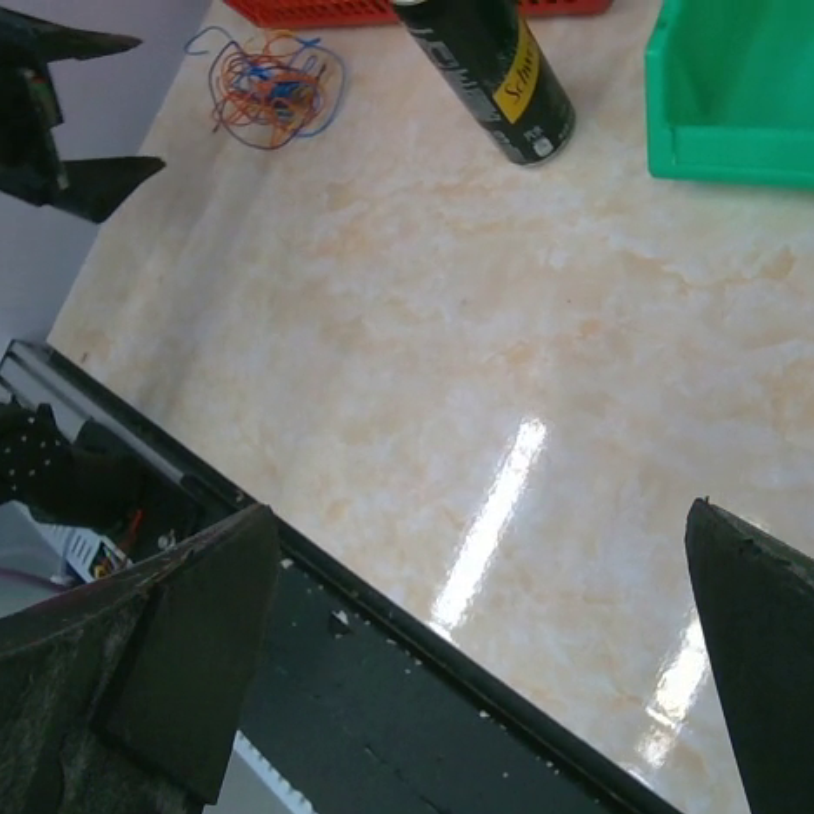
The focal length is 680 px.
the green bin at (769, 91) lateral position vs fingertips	right: 16.2 cm
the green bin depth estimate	39.4 cm
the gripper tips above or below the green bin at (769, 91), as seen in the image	below
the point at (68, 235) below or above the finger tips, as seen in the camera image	above
